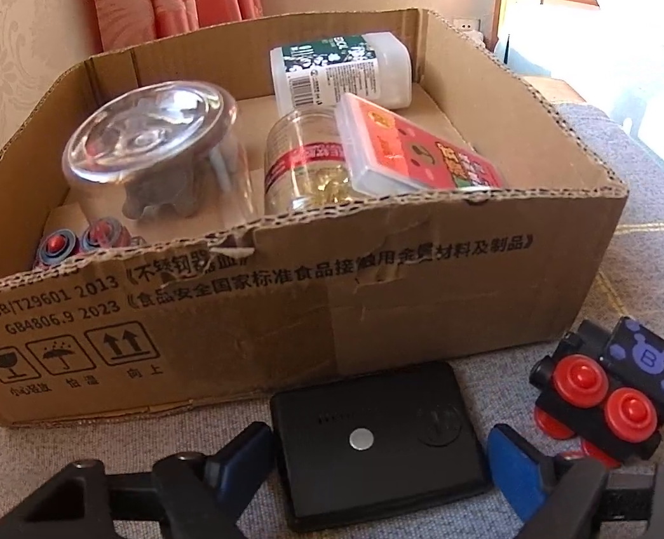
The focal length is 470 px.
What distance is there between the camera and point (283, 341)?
0.15 metres

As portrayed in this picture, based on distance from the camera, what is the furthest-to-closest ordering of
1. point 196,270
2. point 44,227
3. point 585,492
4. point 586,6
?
point 586,6, point 44,227, point 196,270, point 585,492

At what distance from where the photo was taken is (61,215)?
0.23 m

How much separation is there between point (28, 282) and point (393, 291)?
105mm

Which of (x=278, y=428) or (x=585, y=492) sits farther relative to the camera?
(x=278, y=428)

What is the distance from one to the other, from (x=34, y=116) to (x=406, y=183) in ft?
0.69

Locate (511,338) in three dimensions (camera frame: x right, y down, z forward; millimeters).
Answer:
(66, 25, 165)

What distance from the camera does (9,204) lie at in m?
0.19

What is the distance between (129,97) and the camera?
5.01 inches

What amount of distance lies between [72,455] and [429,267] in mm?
149

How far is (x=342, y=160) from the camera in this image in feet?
0.56

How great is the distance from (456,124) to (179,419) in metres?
0.22

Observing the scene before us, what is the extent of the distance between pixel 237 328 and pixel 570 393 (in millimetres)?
105

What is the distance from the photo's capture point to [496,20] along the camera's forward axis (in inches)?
45.42

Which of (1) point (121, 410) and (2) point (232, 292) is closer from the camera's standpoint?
(2) point (232, 292)

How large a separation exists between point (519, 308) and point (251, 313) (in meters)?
0.09

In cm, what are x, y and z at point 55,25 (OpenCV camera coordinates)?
(-39.7, -35.5, 52.3)

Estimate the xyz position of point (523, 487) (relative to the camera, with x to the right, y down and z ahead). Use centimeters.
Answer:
(5.0, 5.7, 10.8)

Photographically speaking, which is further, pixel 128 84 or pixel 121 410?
pixel 128 84

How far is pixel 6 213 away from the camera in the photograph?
0.19 meters

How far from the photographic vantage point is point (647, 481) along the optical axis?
76 mm

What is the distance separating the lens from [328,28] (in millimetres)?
303

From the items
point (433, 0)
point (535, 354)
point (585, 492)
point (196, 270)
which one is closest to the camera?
point (585, 492)
